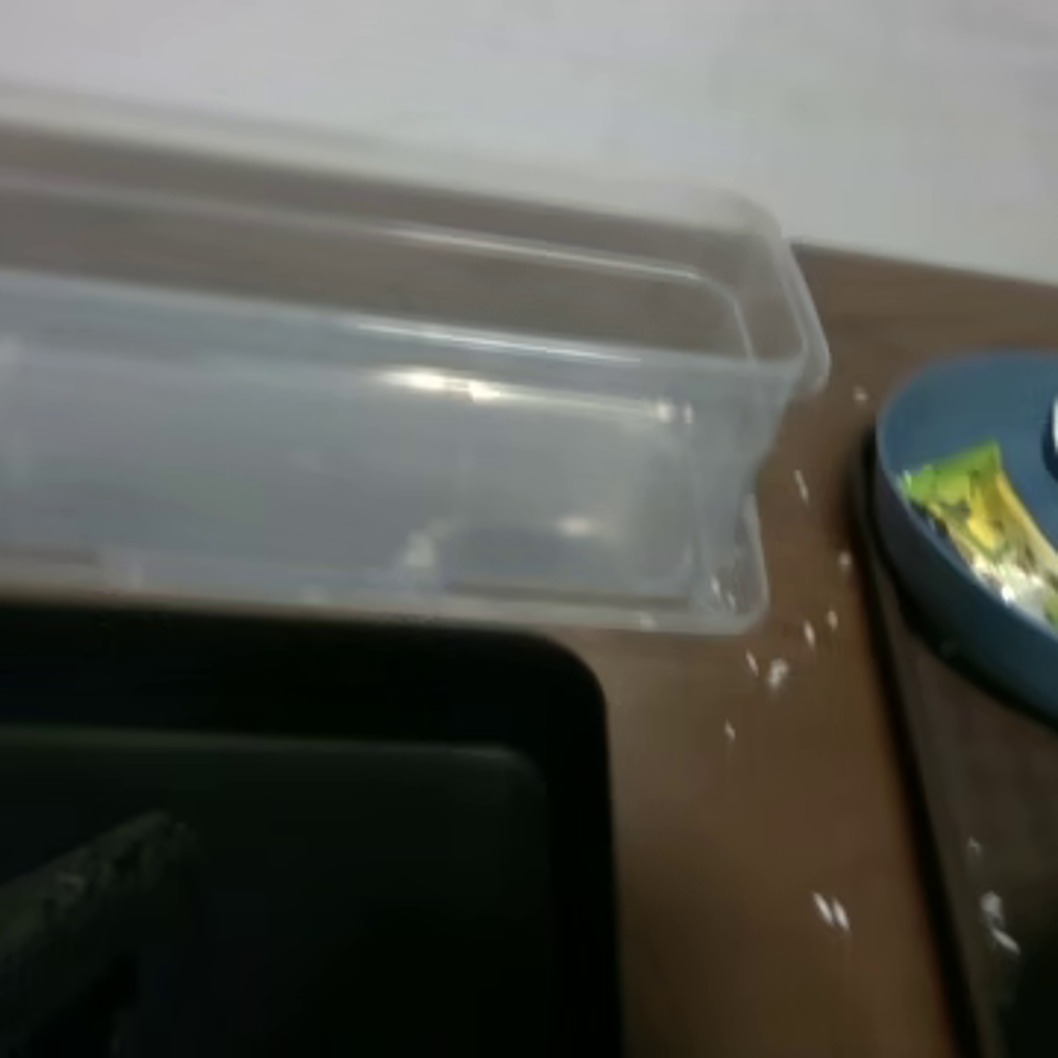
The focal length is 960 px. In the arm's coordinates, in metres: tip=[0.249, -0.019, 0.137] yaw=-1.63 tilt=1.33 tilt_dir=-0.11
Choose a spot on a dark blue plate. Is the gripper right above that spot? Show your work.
Dark blue plate: at (977, 401)
Going straight down, the gripper lands: below the image
Error right in the image ≈ 0.165 m
Error up in the image ≈ 0.298 m
Image right, in the arm's axes = (cos(yaw), sin(yaw)) = (cos(-1.63), sin(-1.63)) = (-0.059, -0.998)
Image up, in the arm's axes = (-sin(yaw), cos(yaw)) = (0.998, -0.059)
Move = error right * image right + error up * image up = 0.165 * (-0.059, -0.998) + 0.298 * (0.998, -0.059) = (0.288, -0.182) m
Goal = tip + move = (0.249, -0.019) + (0.288, -0.182) = (0.537, -0.201) m
Length of the move = sqrt(0.288^2 + (-0.182)^2) = 0.341 m
Lined up (within 0.02 m)? 0.341 >= 0.02, so no
